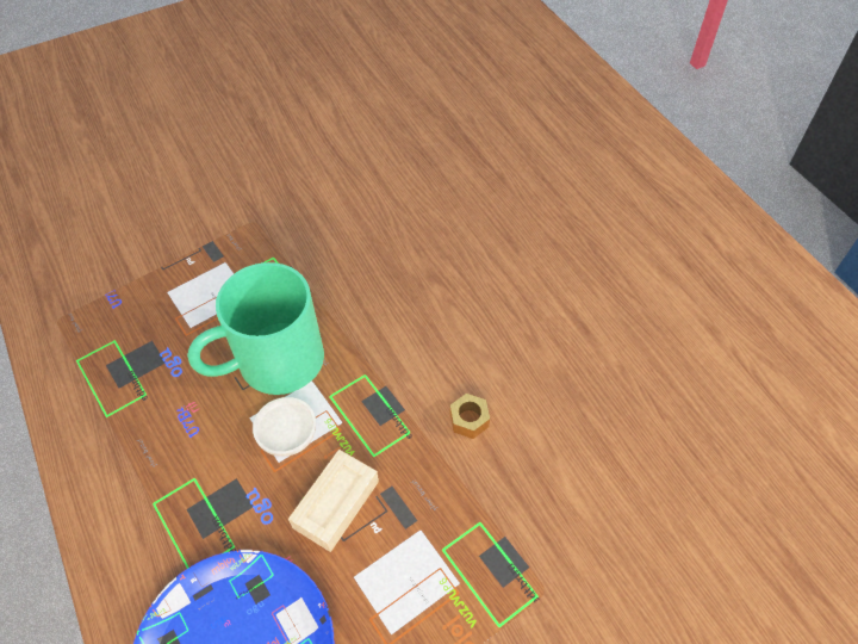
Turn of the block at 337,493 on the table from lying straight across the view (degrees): 59°
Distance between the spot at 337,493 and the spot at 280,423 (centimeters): 9 cm
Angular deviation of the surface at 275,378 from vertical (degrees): 0°
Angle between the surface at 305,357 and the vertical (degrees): 0°
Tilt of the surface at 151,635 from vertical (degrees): 51°
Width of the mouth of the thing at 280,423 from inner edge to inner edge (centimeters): 5 cm
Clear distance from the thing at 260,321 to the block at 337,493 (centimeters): 8 cm
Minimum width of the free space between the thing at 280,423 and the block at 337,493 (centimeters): 3 cm
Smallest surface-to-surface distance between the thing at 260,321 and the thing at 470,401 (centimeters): 13 cm
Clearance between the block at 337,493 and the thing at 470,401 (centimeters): 8 cm
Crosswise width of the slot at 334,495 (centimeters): 2 cm
